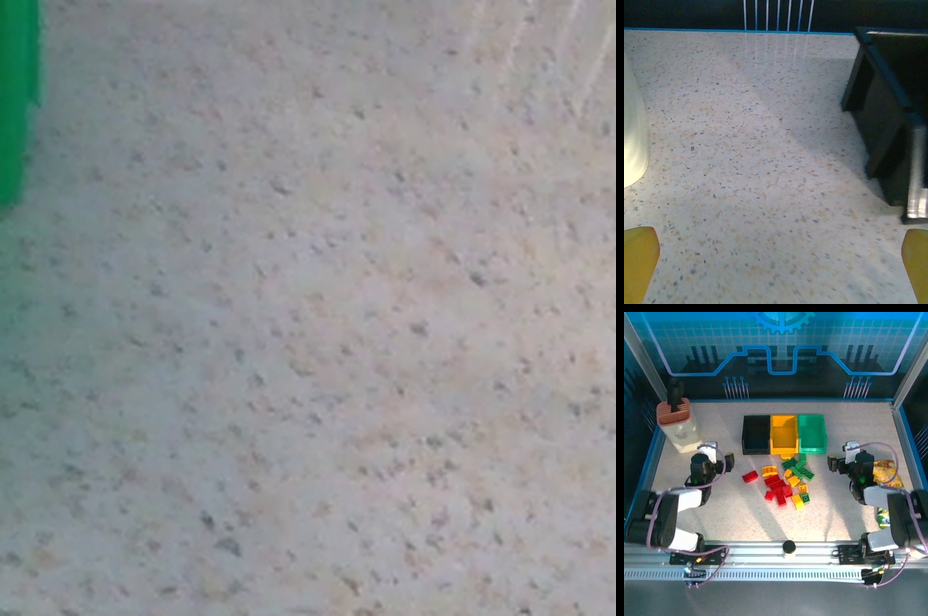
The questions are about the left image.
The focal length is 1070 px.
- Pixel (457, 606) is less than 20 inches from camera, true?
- yes
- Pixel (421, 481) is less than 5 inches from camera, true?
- no
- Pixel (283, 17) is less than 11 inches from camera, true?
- no
